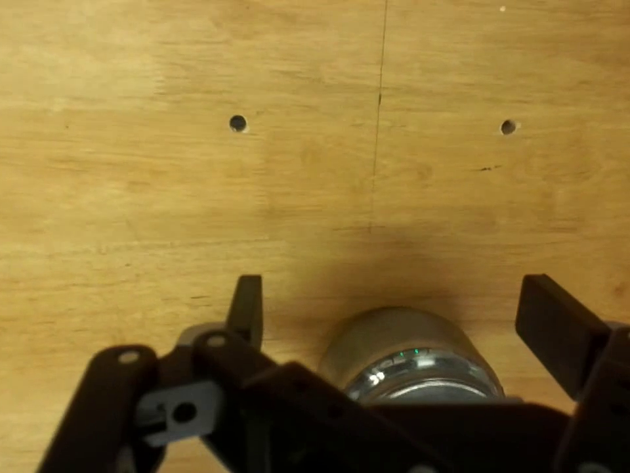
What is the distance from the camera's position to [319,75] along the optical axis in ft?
0.874

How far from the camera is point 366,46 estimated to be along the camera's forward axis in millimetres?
264

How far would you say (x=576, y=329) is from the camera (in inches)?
5.14

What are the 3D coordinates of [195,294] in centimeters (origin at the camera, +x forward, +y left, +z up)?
(30.6, 7.6, -3.7)

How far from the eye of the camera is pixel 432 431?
88mm

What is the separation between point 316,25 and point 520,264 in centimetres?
20.2

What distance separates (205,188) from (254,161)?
0.109 ft

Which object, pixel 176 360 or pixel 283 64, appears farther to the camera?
pixel 283 64

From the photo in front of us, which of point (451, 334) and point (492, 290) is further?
point (492, 290)

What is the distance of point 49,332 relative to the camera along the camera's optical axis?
30.3 centimetres

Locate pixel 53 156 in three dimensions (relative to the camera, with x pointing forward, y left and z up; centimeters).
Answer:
(26.5, 14.5, 4.4)

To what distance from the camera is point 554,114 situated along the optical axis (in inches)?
11.45

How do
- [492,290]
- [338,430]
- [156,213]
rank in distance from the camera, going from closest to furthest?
[338,430] → [156,213] → [492,290]

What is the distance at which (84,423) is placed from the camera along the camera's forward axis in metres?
0.085

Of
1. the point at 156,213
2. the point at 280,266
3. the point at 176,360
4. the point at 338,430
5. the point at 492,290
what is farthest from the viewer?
the point at 492,290

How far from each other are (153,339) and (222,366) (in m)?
0.230

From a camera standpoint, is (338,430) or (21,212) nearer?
(338,430)

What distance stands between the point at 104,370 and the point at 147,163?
0.633 ft

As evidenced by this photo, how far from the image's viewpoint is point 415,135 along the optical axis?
285 mm

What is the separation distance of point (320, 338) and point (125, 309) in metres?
0.129

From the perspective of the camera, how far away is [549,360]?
0.475ft

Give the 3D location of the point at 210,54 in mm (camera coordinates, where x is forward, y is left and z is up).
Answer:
(256, 56, 97)

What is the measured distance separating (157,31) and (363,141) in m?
0.126
